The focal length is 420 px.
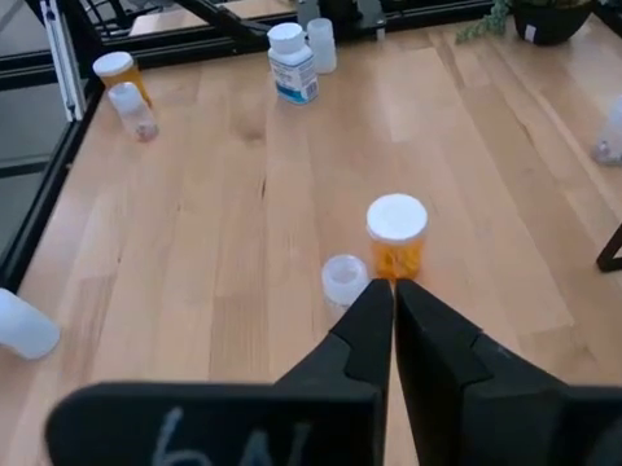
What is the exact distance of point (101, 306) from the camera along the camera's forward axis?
38.6 centimetres

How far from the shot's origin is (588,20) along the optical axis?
558 millimetres

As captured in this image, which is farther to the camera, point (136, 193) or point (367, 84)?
point (367, 84)

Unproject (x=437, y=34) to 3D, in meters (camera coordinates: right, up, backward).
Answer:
(0.185, 0.291, -0.591)

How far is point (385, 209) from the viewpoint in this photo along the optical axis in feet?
1.035

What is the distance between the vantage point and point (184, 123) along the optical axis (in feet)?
1.777

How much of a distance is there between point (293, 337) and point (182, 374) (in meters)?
0.089

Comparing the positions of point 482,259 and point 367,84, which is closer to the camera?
point 482,259

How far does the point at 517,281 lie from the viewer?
331 mm

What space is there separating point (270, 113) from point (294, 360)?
1.064 feet

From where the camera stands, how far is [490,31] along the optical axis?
0.574 metres

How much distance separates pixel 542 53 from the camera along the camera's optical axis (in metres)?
0.524

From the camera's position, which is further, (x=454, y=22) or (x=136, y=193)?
(x=454, y=22)

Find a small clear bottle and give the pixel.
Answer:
[346,277]

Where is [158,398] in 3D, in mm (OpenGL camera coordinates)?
(-12, -13, -35)

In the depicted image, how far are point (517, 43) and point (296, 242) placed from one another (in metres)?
0.431

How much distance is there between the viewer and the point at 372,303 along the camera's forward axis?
9.0 centimetres

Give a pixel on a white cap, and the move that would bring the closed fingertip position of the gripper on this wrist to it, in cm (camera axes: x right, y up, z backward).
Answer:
(395, 236), offset (4.1, 1.5, -19.0)

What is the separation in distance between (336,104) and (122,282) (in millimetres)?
315
